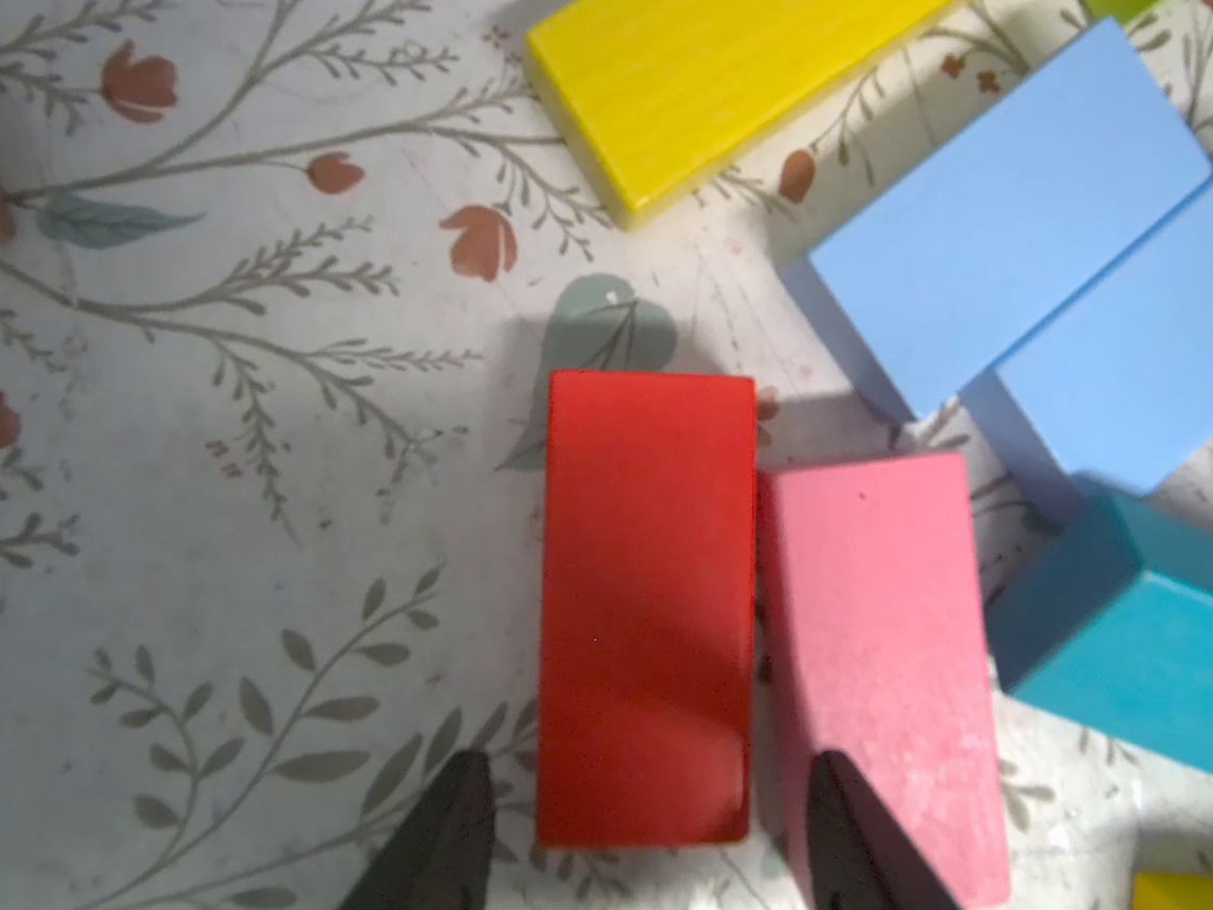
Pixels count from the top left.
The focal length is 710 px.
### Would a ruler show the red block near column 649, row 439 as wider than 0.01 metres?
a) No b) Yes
b

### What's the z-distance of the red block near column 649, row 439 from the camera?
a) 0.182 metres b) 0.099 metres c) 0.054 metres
b

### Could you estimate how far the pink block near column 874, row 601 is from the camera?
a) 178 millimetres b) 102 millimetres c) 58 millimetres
b

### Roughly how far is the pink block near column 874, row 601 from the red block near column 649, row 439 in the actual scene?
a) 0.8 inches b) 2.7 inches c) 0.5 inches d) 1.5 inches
d

